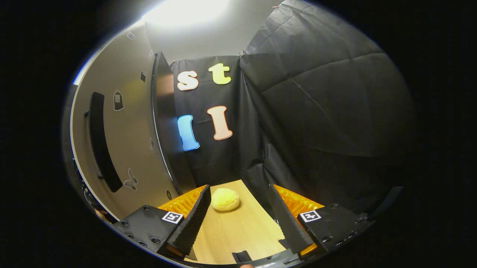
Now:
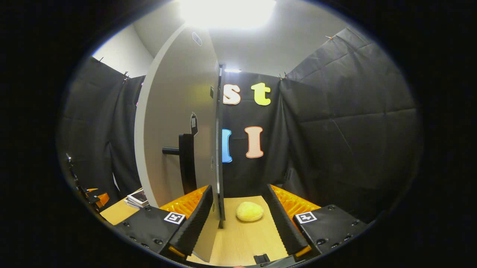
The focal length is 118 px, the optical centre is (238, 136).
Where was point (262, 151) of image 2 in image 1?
[230, 131]
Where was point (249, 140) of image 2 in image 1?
[214, 121]
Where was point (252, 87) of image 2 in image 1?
[209, 69]
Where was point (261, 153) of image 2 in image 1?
[229, 133]
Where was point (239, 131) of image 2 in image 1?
[201, 114]
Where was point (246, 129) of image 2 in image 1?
[208, 111]
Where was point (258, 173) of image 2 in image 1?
[232, 155]
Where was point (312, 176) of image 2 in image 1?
[289, 149]
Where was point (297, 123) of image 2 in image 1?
[260, 94]
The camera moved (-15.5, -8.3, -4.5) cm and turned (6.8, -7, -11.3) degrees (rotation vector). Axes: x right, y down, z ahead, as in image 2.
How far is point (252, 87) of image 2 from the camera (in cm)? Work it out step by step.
Match in image 1: (209, 69)
Lens distortion: too large to triangulate
Depth ≈ 106.1 cm
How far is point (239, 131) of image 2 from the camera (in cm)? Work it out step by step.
Match in image 1: (201, 114)
Lens distortion: small
With the camera's turn undone = (201, 114) rotated by (-6.8, 7, 11.3) degrees = (220, 123)
Shift in x = 220 − 239 = -19 px
Pixels from centre = 220 − 238 = -18 px
Depth = (focal length × move right − pixels from centre × move ahead) ÷ shift = (118 × (-15.5) − (-18) × (-4.5)) ÷ (-19) = (-1829 − 81) ÷ (-19) = -1910 ÷ (-19) = 100.5 cm
